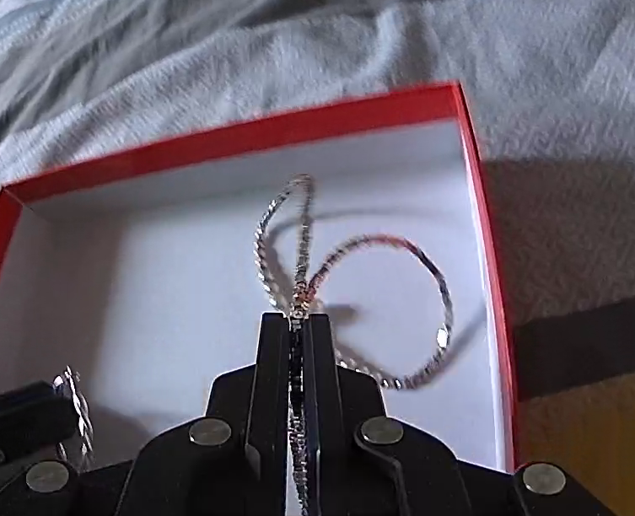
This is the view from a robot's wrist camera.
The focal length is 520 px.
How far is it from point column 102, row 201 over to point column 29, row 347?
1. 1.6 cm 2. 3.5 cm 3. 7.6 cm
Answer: 3
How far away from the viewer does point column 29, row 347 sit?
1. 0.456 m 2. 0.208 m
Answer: 2
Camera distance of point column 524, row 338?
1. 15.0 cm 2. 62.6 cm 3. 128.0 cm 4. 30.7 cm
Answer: 1
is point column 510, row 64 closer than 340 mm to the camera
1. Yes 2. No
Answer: 1
